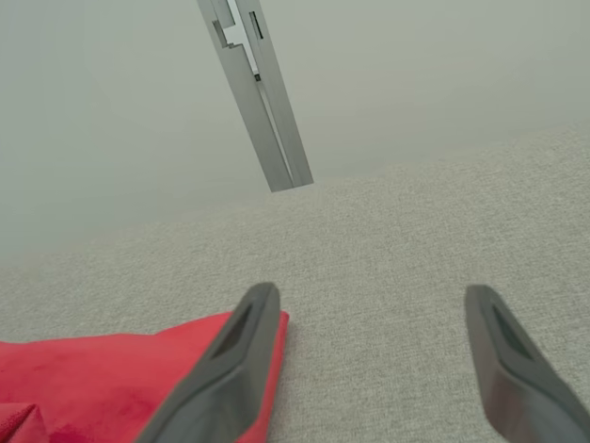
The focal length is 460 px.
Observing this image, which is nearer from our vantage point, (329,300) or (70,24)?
(329,300)

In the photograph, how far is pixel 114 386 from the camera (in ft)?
0.706

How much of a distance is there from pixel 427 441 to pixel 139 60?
674 millimetres

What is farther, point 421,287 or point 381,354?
point 421,287

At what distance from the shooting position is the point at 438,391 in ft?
0.653

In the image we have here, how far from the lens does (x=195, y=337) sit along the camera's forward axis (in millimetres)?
246

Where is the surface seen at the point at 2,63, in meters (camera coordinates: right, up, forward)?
(-0.418, 0.225, 0.733)

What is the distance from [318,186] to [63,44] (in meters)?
0.484

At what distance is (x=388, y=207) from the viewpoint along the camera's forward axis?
1.172 ft

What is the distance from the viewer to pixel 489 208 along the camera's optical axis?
0.315 meters

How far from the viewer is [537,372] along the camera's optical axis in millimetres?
75

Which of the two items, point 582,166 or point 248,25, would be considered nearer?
point 582,166

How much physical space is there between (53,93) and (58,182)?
0.484 feet

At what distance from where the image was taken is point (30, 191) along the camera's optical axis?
831 millimetres

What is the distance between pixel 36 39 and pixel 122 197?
0.253 m

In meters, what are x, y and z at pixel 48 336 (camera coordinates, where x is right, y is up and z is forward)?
(-0.168, -0.079, 0.334)

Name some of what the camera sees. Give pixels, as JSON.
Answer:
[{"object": "garment", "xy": [36, 392]}]

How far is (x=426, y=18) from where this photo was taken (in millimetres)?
637
